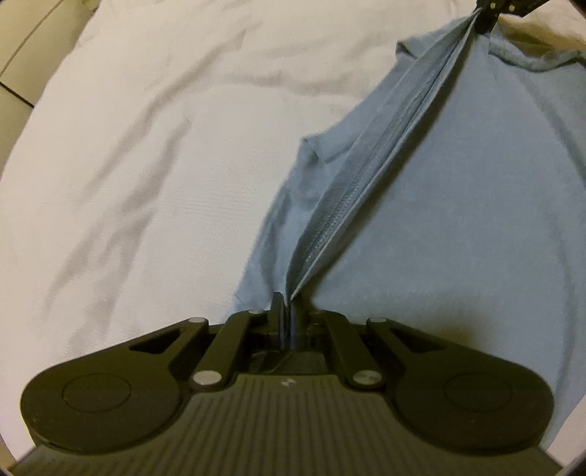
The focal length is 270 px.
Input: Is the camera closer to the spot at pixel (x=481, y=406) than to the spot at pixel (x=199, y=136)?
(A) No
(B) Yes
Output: B
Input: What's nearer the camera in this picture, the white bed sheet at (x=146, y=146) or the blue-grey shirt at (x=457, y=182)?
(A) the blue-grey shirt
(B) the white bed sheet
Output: A
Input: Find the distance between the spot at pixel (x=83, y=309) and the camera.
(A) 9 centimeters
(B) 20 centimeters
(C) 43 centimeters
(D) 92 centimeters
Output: B
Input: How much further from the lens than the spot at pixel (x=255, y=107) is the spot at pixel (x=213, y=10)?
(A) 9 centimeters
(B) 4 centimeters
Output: B
